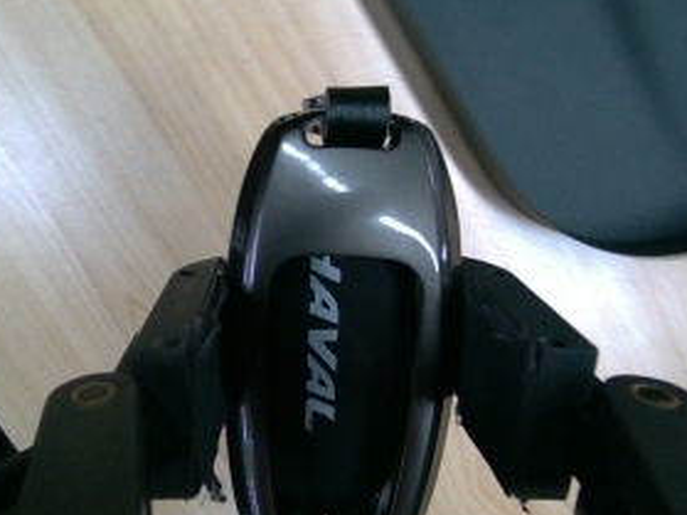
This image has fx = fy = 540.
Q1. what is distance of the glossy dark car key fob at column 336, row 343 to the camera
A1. 9.2 cm

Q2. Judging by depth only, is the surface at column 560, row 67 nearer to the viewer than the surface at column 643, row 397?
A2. nope

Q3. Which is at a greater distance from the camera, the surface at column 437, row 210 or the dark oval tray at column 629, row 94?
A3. the dark oval tray at column 629, row 94

